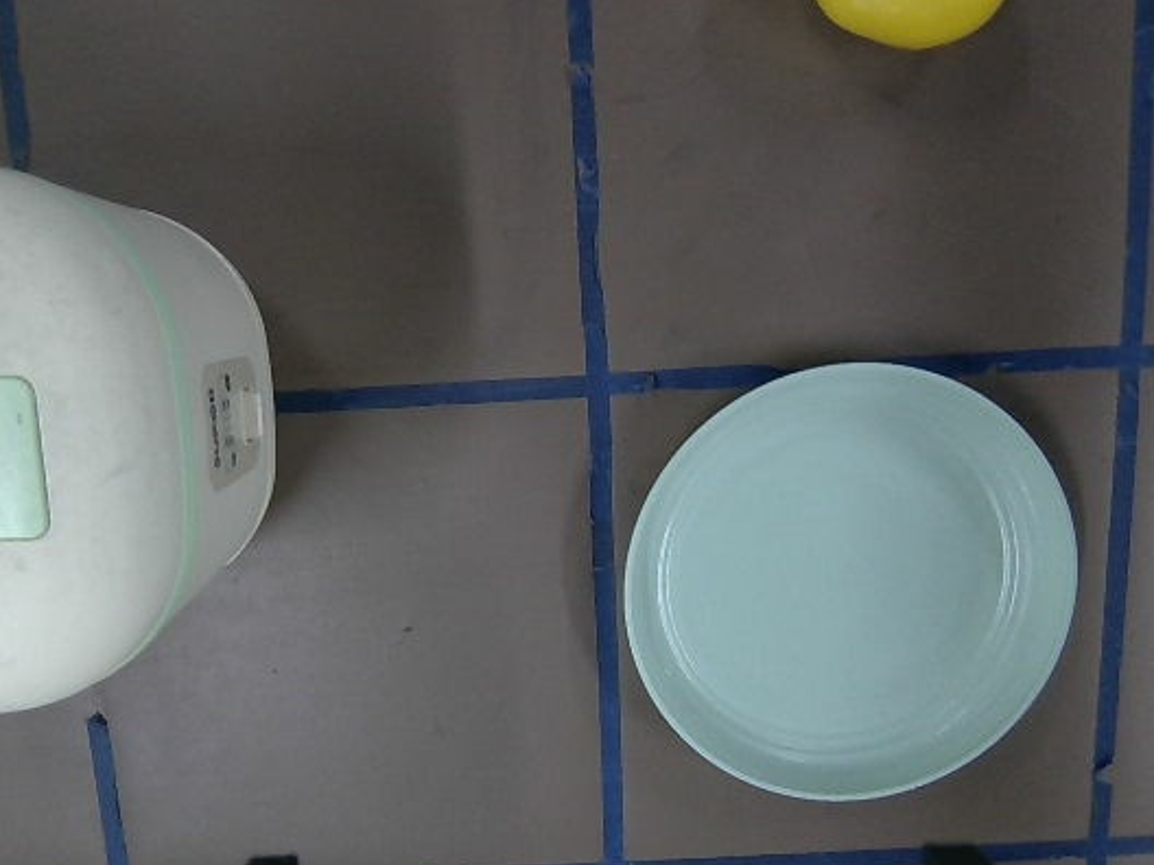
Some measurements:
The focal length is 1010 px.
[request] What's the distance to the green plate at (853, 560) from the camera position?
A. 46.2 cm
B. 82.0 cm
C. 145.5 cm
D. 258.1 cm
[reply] A
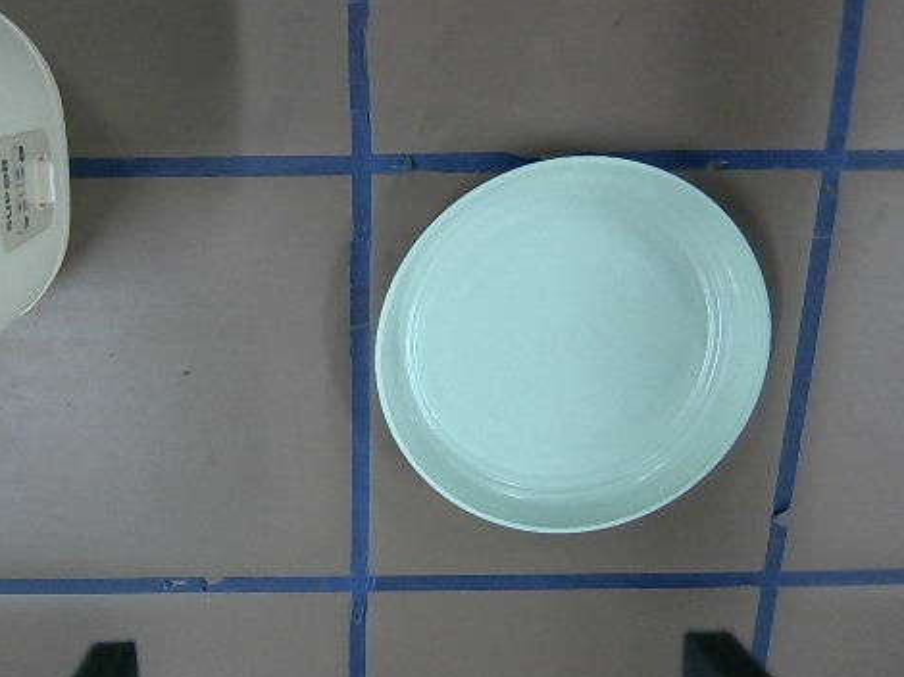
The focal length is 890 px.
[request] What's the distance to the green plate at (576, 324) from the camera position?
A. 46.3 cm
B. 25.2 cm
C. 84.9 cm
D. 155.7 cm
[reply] A
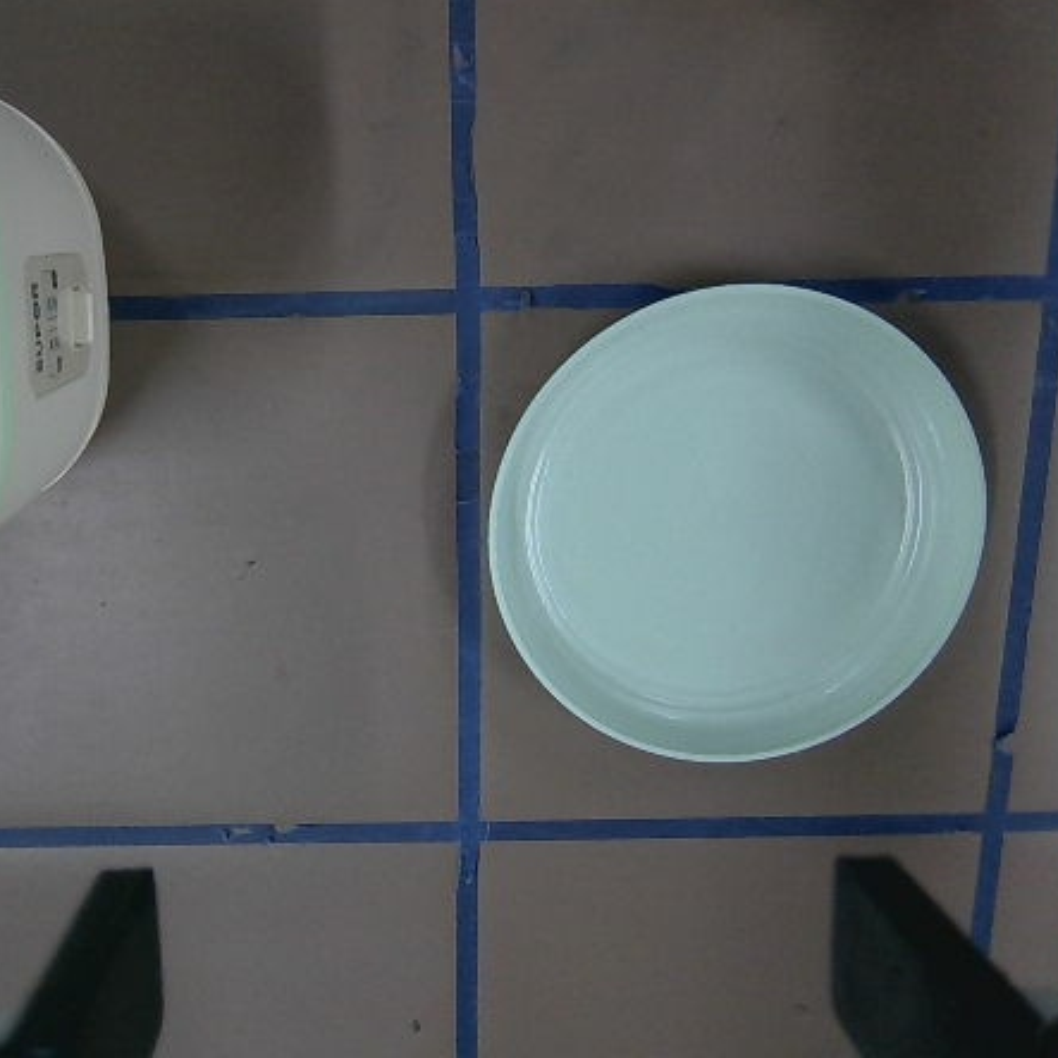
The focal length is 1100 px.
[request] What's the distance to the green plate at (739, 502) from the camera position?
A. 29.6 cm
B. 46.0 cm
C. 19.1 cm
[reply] B
